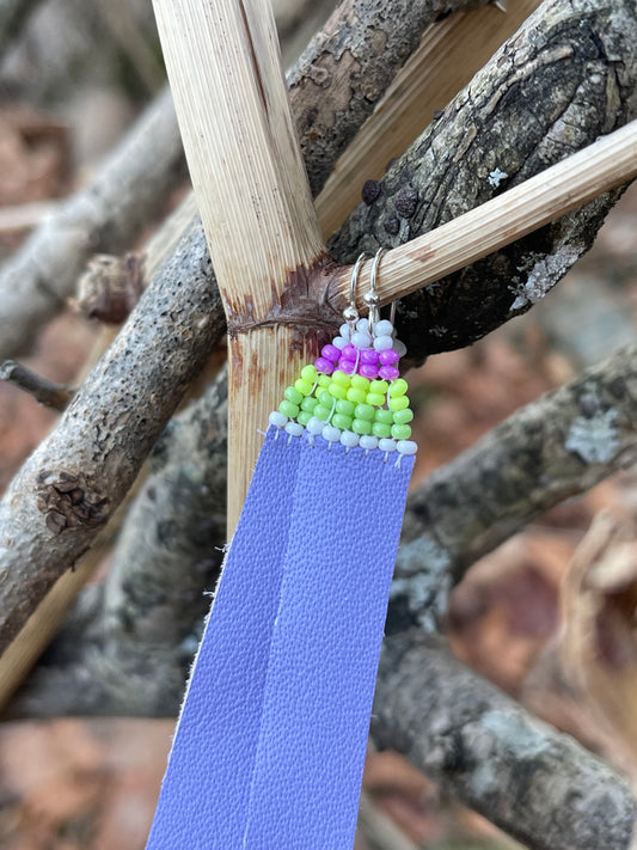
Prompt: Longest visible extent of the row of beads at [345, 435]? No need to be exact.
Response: 23 mm

